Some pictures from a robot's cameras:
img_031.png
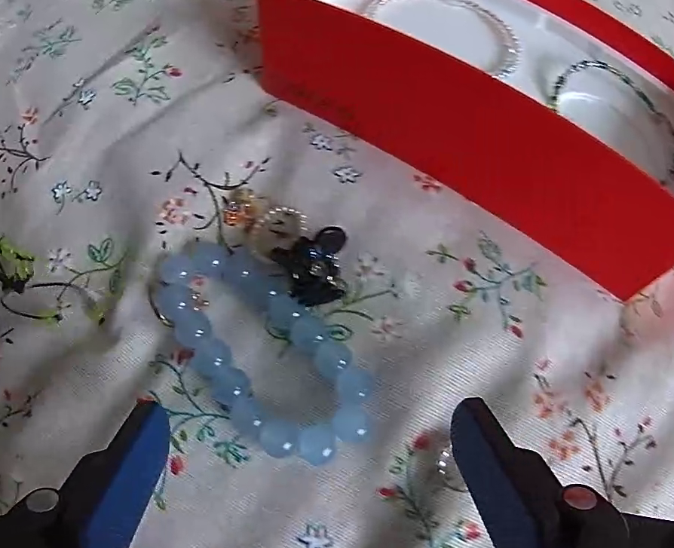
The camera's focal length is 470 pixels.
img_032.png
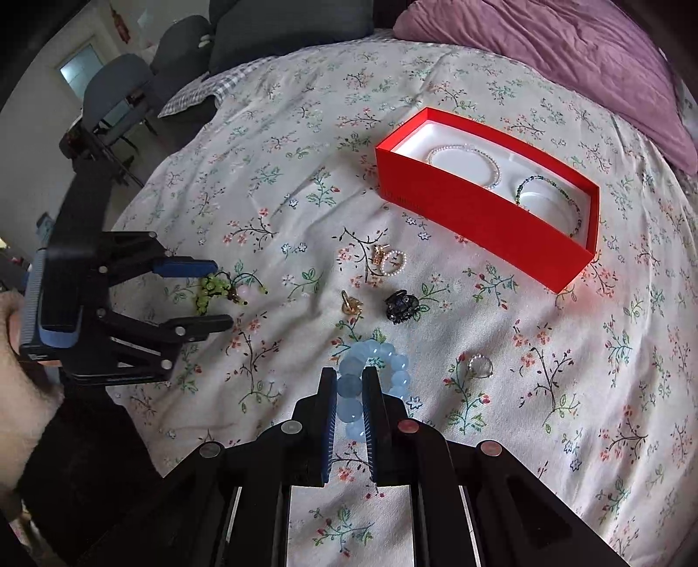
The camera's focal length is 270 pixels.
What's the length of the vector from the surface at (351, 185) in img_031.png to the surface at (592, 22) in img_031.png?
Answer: 13.4 cm
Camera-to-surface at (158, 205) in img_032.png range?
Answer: 32.3 cm
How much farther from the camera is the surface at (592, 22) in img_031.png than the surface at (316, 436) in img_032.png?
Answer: 8.2 cm
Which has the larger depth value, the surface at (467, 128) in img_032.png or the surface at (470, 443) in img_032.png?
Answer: The surface at (467, 128) in img_032.png
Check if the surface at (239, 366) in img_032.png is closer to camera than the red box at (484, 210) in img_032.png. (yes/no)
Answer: No
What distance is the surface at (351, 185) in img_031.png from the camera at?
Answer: 16.9 cm
